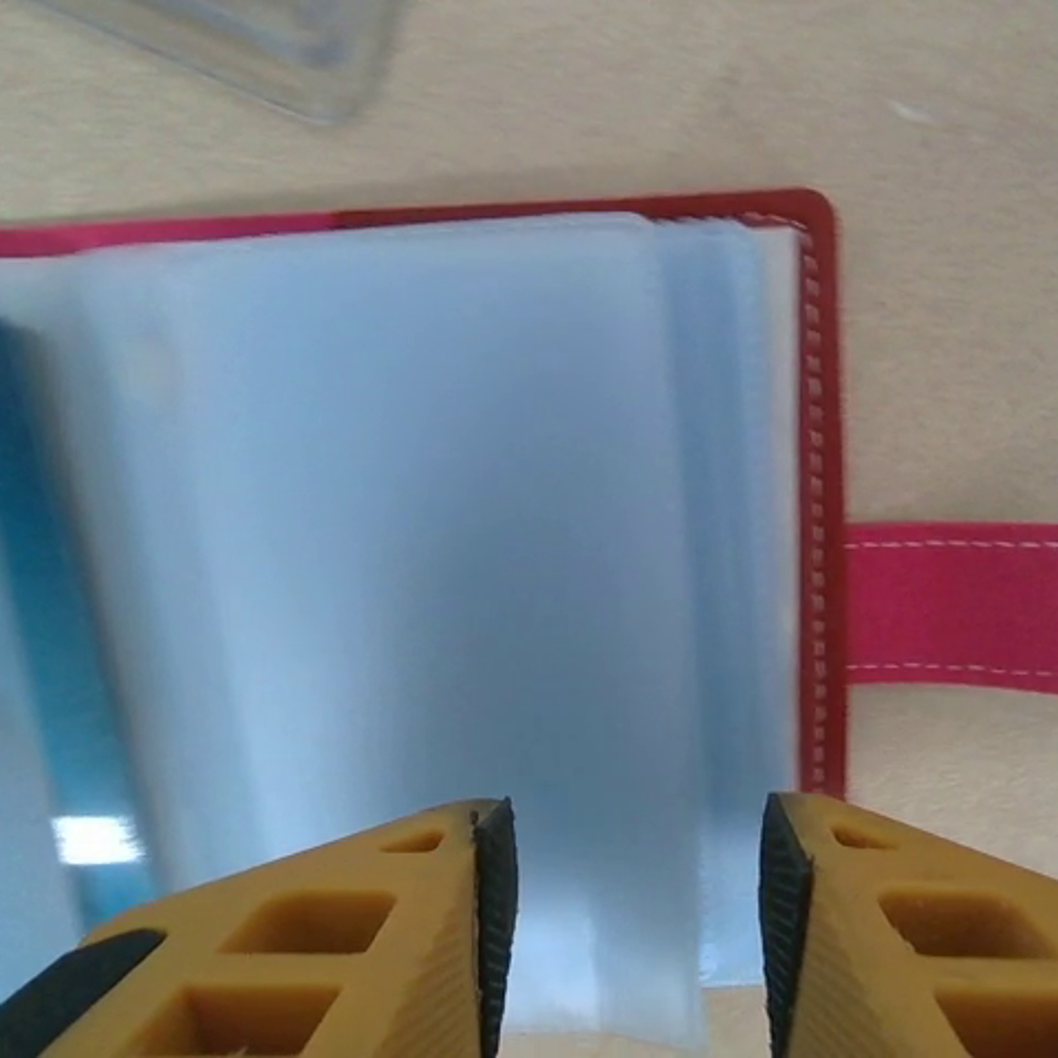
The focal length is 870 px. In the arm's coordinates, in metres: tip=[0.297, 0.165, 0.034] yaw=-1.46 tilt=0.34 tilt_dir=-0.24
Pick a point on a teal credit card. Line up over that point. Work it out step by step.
Teal credit card: at (1, 638)
Spot straight below the gripper: (626, 777)
Offset right in the picture: about -0.072 m
Offset up in the picture: about 0.019 m
Picture right, in the arm's axes = (cos(yaw), sin(yaw)) = (cos(-1.46), sin(-1.46)) = (0.111, -0.994)
Picture up, in the arm's axes = (-sin(yaw), cos(yaw)) = (0.994, 0.111)
Move = offset right * picture right + offset up * picture up = -0.072 * (0.111, -0.994) + 0.019 * (0.994, 0.111) = (0.011, 0.074) m
Target = tip + move = (0.297, 0.165) + (0.011, 0.074) = (0.308, 0.239) m
Distance to move = sqrt(0.011^2 + 0.074^2) = 0.075 m
Lined up to begin with (within 0.02 m)? 0.075 >= 0.02, so no
